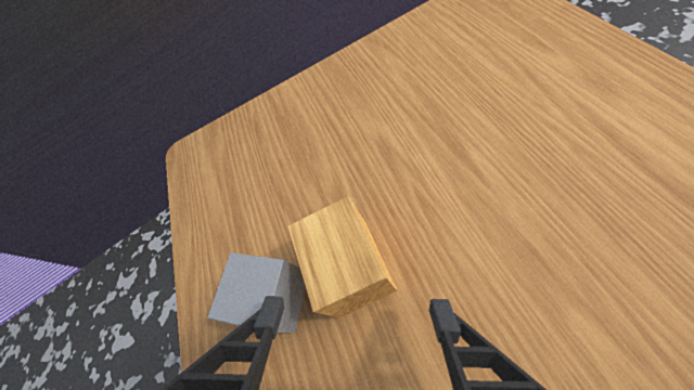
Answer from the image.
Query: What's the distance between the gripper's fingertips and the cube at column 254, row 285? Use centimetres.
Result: Approximately 5.5 centimetres.
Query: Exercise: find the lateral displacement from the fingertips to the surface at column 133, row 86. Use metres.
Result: 0.257 metres left.
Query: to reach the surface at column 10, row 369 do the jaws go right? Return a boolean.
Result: False
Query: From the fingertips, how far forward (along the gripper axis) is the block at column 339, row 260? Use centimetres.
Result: Approximately 1.5 centimetres.
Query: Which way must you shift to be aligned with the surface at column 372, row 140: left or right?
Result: Right.
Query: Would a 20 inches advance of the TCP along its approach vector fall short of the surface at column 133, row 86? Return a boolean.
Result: False
